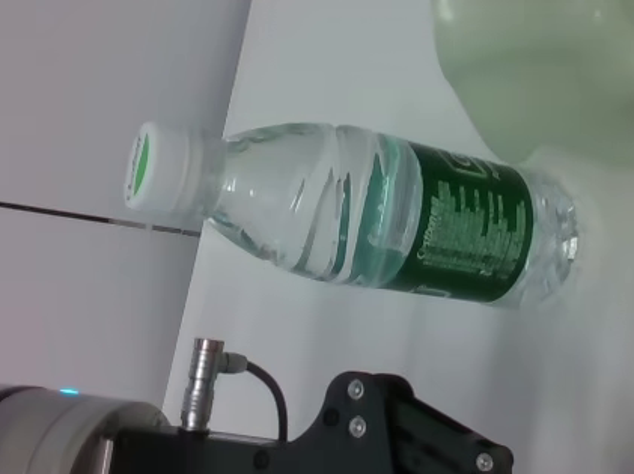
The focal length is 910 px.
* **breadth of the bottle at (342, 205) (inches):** 2.3
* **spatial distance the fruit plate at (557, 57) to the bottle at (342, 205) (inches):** 4.7
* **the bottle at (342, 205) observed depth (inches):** 12.8
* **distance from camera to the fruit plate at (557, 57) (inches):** 15.1
